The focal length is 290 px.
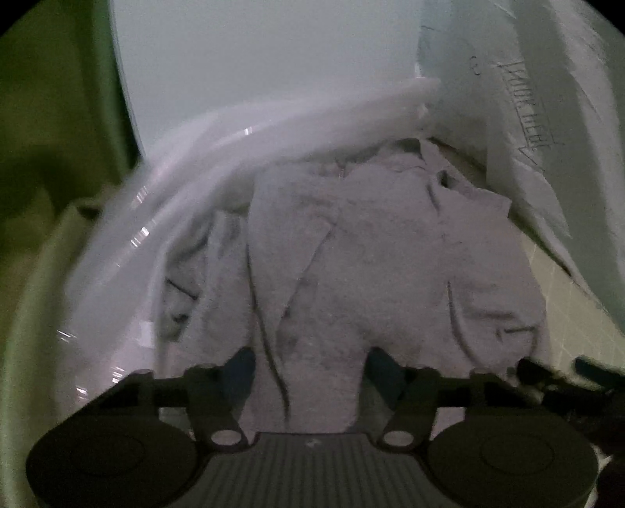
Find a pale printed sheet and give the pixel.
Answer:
[547,117]

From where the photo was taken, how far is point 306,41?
18.8cm

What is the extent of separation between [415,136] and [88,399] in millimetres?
411

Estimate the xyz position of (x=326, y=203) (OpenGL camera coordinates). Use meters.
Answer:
(0.011, 0.052, -0.193)

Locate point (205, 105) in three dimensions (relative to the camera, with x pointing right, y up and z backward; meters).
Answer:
(-0.078, 0.130, -0.177)

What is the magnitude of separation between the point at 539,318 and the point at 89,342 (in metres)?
0.34

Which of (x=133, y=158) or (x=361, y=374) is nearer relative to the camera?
(x=361, y=374)

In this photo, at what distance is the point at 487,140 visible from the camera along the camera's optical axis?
0.29 meters

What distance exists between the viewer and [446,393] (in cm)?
8.0

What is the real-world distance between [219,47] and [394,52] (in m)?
0.22

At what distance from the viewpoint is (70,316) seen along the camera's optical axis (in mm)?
132

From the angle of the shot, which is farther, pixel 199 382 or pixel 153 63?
pixel 153 63

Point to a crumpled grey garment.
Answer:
(352,254)

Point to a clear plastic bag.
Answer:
(129, 242)

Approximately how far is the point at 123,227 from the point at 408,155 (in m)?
0.27

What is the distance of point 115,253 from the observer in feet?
0.50

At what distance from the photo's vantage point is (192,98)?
166 mm

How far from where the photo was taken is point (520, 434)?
0.05m

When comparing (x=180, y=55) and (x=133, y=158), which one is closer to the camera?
(x=180, y=55)

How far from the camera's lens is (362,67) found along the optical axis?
24.6cm
